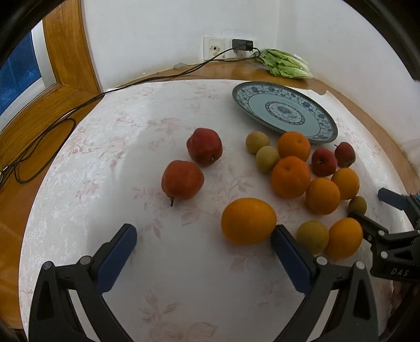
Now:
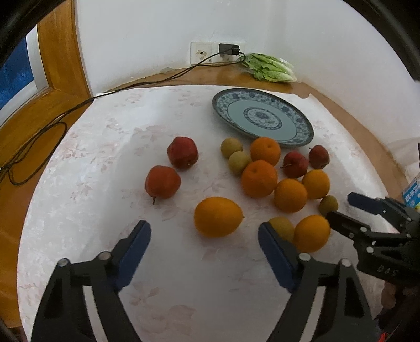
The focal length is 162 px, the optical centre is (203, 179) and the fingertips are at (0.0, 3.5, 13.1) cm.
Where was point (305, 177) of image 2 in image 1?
[334, 176]
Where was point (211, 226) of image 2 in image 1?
[241, 231]
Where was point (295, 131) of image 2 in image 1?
[318, 127]
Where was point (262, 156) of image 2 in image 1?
[292, 151]
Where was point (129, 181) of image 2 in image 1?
[142, 179]
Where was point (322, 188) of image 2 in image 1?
[352, 188]
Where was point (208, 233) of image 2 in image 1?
[238, 241]
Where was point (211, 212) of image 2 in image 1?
[244, 215]
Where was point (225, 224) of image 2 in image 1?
[258, 230]
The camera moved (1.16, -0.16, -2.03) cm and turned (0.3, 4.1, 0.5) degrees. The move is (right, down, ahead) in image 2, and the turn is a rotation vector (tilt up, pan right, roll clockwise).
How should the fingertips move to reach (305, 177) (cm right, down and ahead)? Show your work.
Same point in image 1: (334, 176)
Lens distortion: too large to triangulate
Depth ≈ 15.1 cm
Right of the camera ≈ 11.2 cm
Down from the camera ≈ -0.2 cm
From the fingertips = (right, down, depth) - fingertips = (11.2, -0.2, 15.1) - (0.0, 3.5, 13.1) = (11.2, -3.7, 2.0) cm
Between the fingers? no
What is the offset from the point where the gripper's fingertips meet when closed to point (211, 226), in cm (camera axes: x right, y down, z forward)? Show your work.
Same point in image 1: (241, 231)
Lens distortion: too large to triangulate
Depth ≈ 11.1 cm
Right of the camera = (x - centre x) × depth / focal length = (211 - 203) × 11.1 / 162 = 0.5 cm
Down from the camera = (y - centre y) × depth / focal length = (226 - 179) × 11.1 / 162 = 3.2 cm
From the fingertips = (right, down, depth) - fingertips = (0.5, 3.2, 11.1) - (0.0, 3.5, 13.1) = (0.5, -0.3, -2.0) cm
Between the fingers? yes
